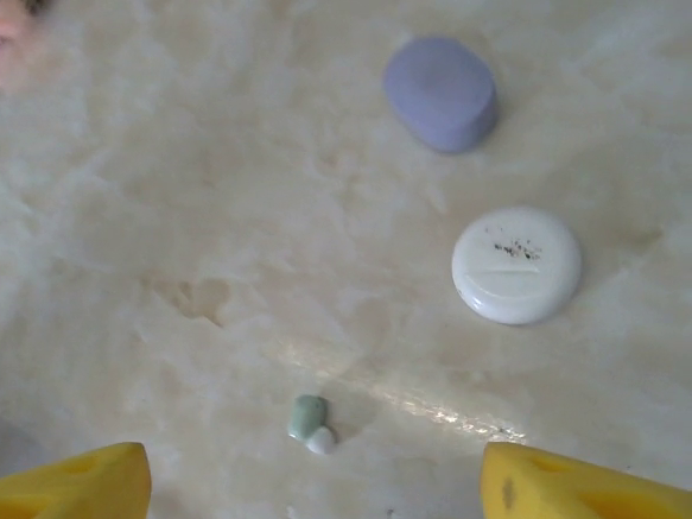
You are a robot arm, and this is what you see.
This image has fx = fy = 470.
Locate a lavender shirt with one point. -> not in the image
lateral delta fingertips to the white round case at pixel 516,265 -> right by 8.0 centimeters
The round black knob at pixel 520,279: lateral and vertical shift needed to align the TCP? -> not in the image
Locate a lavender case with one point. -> 440,93
